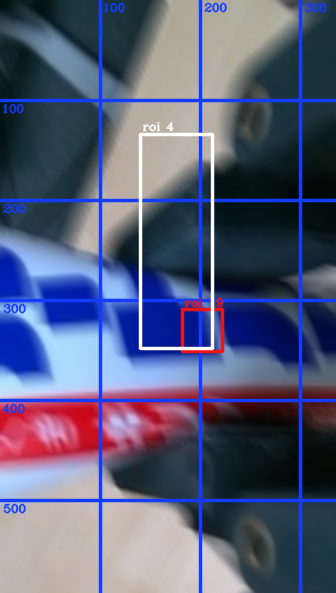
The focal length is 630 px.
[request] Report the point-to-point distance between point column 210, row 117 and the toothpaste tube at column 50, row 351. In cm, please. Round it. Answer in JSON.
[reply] {"estimate_cm": 27}
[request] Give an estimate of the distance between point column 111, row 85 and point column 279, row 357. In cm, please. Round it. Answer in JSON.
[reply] {"estimate_cm": 139}
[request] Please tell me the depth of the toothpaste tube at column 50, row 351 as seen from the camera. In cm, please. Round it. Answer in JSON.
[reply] {"estimate_cm": 8}
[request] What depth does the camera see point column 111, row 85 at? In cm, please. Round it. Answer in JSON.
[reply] {"estimate_cm": 141}
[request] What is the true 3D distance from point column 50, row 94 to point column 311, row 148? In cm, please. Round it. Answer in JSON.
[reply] {"estimate_cm": 163}
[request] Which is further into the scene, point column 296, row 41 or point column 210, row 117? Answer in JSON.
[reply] {"estimate": "point column 210, row 117"}
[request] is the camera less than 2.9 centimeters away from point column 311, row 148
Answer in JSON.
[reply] {"estimate": false}
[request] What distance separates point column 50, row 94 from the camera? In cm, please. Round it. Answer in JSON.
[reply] {"estimate_cm": 161}
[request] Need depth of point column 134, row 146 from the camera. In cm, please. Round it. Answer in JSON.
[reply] {"estimate_cm": 37}
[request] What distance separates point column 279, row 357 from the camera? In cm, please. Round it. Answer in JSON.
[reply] {"estimate_cm": 9}
